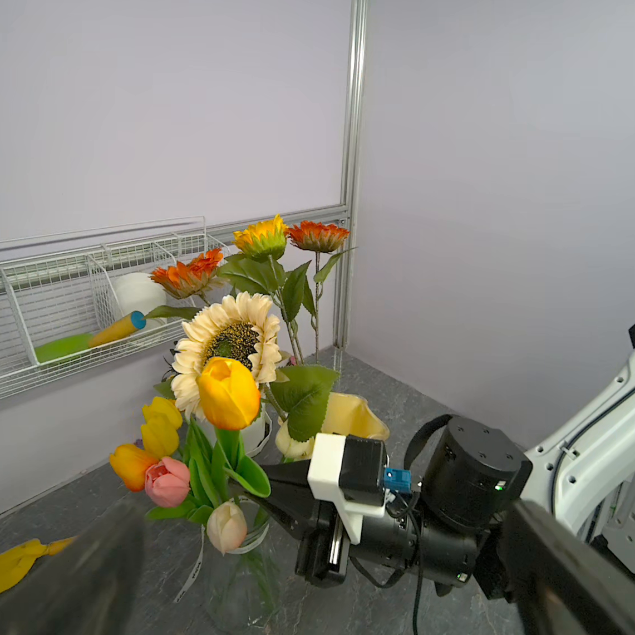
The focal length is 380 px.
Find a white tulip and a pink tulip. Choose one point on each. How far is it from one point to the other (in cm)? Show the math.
White tulip: at (226, 527), depth ≈ 32.0 cm
Pink tulip: at (166, 476), depth ≈ 33.1 cm
Offset in the image plane ≈ 6.6 cm
Depth offset = 33.1 - 32.0 = 1.1 cm
Straight-line distance = sqrt(offset in the image plane^2 + depth offset^2) = sqrt(6.6^2 + 1.1^2) = 6.7 cm
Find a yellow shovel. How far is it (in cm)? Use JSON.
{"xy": [3, 569], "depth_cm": 54.0}
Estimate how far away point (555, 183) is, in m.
0.698
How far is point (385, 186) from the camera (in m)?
0.969
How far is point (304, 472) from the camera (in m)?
0.301
